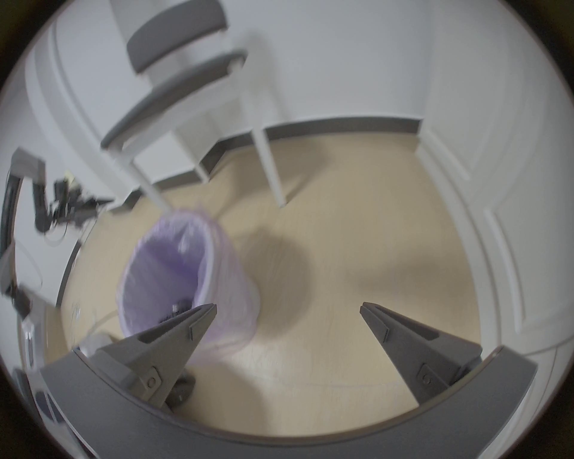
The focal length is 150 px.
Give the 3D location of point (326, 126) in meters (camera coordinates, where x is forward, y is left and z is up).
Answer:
(0.706, -0.205, 0.541)

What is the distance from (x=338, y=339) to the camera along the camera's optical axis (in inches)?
11.26

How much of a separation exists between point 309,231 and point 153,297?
41.2cm

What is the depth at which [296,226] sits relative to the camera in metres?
0.471

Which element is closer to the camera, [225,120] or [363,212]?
[363,212]

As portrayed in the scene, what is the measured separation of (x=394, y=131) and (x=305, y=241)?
79.0 cm

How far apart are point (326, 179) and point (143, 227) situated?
101.0 centimetres

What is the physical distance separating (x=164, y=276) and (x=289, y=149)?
28.87 inches

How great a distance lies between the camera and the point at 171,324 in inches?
2.08

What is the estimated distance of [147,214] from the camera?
76.9 centimetres

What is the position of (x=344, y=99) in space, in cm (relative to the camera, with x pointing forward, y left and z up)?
(57.5, -27.6, 61.9)

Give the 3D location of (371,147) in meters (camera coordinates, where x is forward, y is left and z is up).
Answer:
(0.612, -0.393, 0.384)

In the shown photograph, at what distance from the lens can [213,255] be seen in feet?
0.599

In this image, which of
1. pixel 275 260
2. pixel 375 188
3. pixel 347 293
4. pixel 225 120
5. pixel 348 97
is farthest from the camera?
pixel 225 120

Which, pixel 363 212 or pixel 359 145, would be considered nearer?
pixel 363 212

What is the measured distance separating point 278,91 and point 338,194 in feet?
1.931

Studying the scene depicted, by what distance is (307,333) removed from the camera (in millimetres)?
309

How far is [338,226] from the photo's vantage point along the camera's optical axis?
1.436 ft

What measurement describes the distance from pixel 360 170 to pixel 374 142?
24.8 centimetres

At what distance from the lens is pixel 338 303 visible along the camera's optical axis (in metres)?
0.329

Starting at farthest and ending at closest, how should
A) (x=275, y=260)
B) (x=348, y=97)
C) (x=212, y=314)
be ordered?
(x=348, y=97) → (x=275, y=260) → (x=212, y=314)

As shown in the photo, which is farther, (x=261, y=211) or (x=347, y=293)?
(x=261, y=211)

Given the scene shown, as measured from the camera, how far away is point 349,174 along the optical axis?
0.542 meters
